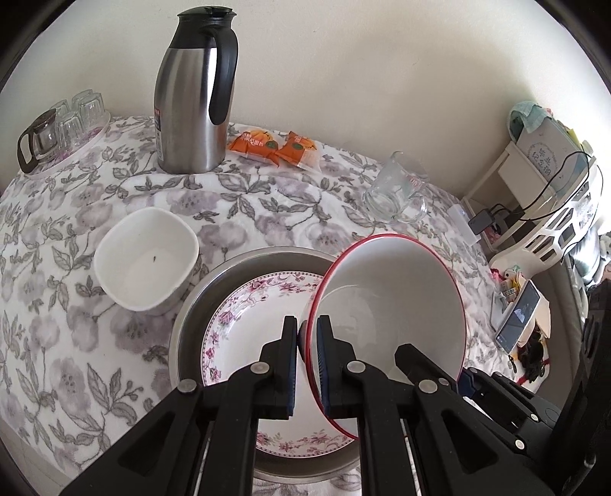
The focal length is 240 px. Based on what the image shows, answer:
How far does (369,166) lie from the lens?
1.672 ft

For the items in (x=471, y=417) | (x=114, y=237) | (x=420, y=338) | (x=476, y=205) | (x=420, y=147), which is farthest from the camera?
(x=476, y=205)

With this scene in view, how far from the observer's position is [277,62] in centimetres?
35.7

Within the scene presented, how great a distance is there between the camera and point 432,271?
0.138 metres

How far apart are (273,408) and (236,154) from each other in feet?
1.403

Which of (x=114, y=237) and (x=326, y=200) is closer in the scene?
(x=114, y=237)

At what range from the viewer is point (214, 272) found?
20.9cm

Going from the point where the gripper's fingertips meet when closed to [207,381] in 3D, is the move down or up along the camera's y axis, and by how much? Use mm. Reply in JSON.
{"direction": "down", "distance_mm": 62}

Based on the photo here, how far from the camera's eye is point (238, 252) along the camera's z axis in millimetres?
294

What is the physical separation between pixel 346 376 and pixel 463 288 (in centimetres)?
45.1

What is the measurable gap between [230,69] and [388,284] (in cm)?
27.3

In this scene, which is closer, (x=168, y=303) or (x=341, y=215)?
(x=168, y=303)

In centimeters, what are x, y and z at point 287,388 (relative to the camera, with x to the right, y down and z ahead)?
(-0.6, 4.4, 7.3)

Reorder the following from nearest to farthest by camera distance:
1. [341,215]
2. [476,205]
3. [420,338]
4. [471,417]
[471,417]
[420,338]
[341,215]
[476,205]

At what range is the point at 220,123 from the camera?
0.246m

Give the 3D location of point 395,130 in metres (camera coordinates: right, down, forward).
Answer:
(0.233, -0.339, 0.501)

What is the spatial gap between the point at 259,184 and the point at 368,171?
10.67 inches

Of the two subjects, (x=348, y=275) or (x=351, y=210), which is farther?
(x=351, y=210)

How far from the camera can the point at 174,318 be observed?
0.746 feet

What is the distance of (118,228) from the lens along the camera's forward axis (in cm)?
19.6

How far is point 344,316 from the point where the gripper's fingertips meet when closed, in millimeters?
38

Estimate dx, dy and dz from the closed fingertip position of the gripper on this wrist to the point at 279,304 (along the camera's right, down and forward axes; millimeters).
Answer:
(-26, 9, 110)

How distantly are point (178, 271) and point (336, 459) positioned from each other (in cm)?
26.3

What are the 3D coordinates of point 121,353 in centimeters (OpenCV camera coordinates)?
(-20.0, 10.0, 18.4)

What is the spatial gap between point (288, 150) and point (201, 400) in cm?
40.3

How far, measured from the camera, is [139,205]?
0.267m

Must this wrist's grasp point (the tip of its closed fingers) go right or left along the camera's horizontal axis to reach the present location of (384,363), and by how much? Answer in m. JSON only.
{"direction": "right", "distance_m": 0.059}
